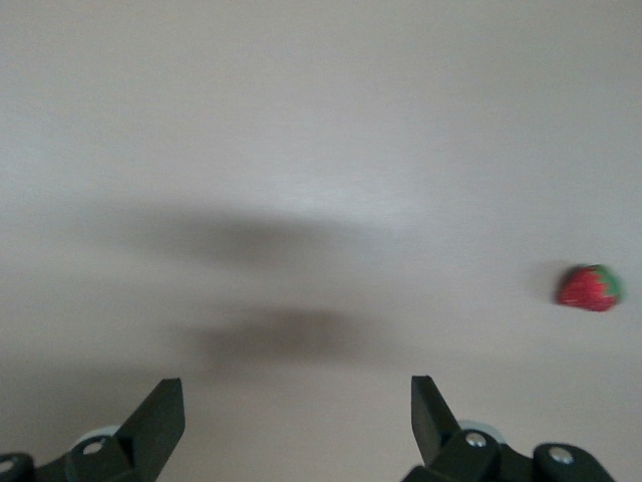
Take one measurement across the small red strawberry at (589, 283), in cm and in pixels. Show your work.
True size ≈ 2.9 cm
Edges: (589, 266), (589, 309)
Size in the image = 309 − 266 = 43 px
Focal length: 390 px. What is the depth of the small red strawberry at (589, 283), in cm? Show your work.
Distance from the camera = focal length × true size ÷ size in the image = 390 × 2.9 ÷ 43 = 26.3 cm
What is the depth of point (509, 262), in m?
0.279
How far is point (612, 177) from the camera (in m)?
0.281
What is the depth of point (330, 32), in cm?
26.7
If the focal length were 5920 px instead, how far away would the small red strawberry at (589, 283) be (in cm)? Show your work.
Distance from the camera = focal length × true size ÷ size in the image = 5920 × 2.9 ÷ 43 = 399.3 cm
